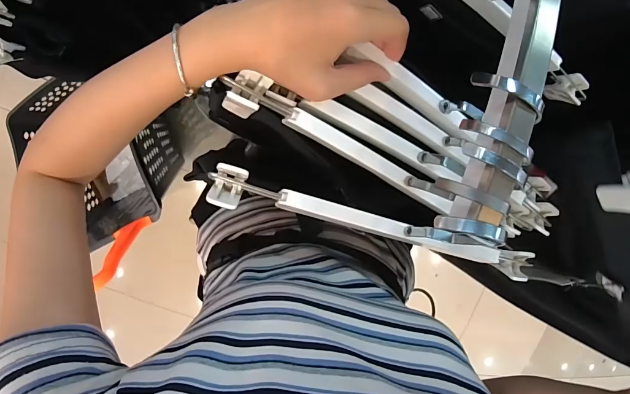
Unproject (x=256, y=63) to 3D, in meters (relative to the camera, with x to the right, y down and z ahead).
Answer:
(-0.035, -0.080, 0.217)

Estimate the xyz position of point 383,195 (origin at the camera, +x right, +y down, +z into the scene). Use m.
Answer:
(0.063, -0.001, 0.348)

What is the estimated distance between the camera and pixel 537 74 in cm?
17.6

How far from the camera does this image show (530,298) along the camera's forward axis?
0.488m

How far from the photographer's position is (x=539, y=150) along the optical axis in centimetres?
34.9

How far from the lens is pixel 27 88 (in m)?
1.224

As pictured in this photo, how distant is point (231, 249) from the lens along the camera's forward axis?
1.451ft

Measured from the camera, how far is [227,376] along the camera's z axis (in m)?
0.192

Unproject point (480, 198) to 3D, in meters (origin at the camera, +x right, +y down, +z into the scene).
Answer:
(0.086, 0.001, 0.184)

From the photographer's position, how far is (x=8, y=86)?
1.241 metres

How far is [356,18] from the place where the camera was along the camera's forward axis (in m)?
0.193

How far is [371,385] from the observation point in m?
0.214
